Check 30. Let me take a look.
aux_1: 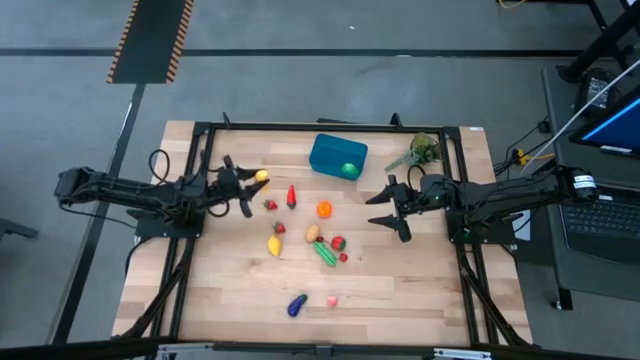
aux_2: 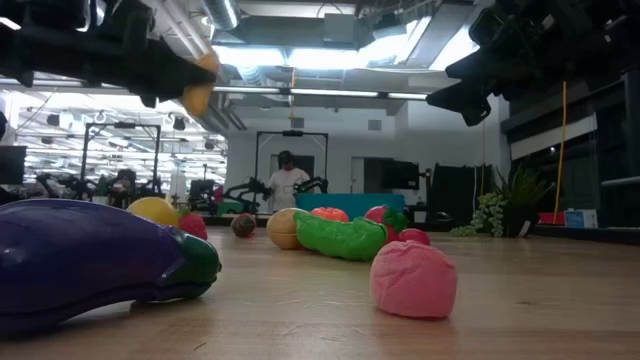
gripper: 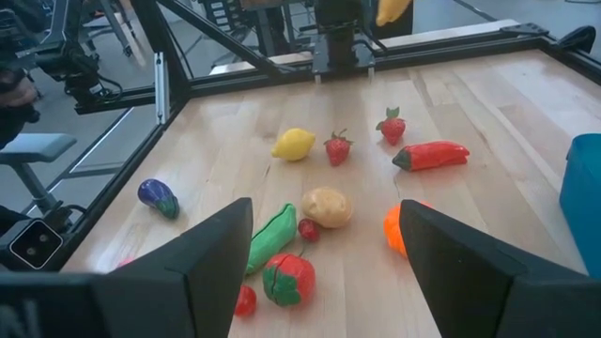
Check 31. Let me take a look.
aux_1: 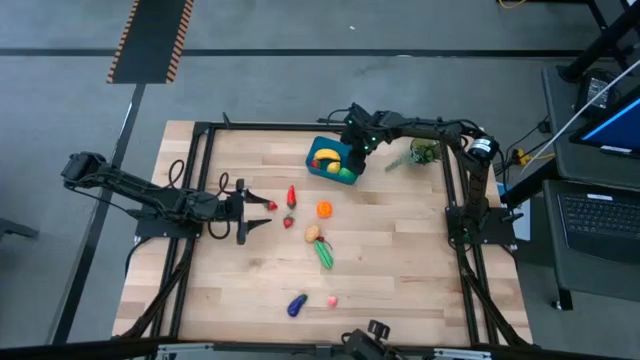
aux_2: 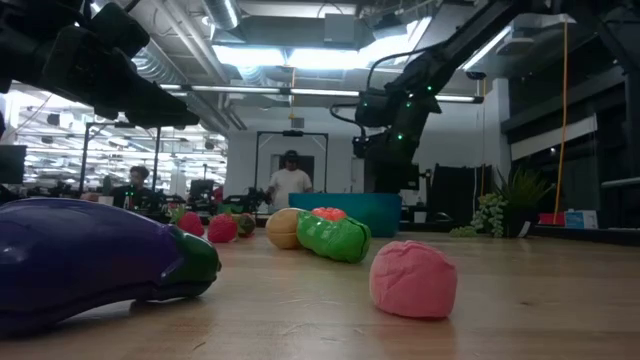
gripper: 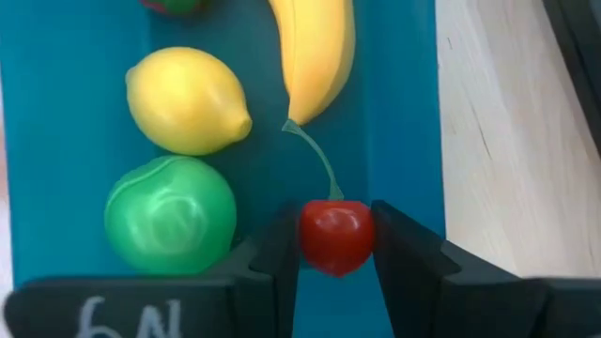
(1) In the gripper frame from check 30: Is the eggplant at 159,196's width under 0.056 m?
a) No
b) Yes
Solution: b
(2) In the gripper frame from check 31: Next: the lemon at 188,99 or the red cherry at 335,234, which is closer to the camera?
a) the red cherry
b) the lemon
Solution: a
